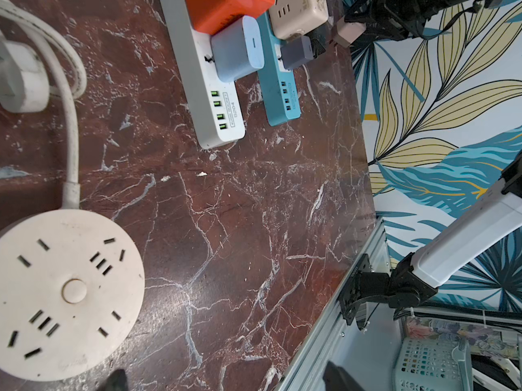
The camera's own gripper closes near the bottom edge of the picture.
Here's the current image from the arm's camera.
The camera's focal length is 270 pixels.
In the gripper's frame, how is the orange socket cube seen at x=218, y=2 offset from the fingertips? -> Left 0.7 centimetres, up 14.4 centimetres, forward 23.2 centimetres
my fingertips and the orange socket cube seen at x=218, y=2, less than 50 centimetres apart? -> Yep
